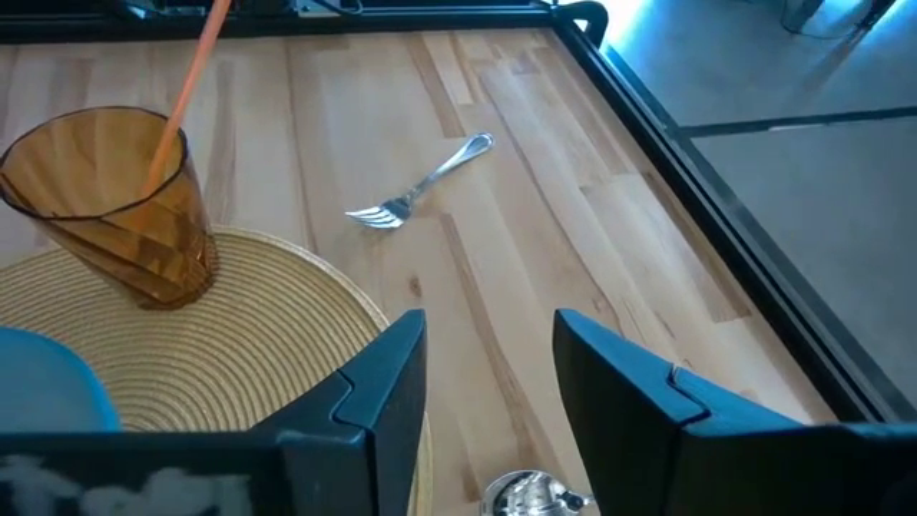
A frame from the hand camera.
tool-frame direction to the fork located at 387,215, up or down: Down.
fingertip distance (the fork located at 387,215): 11.8in.
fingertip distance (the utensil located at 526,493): 7.9in.
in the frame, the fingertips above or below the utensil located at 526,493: Above.
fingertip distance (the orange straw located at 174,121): 9.7in.
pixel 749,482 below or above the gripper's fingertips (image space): Below.
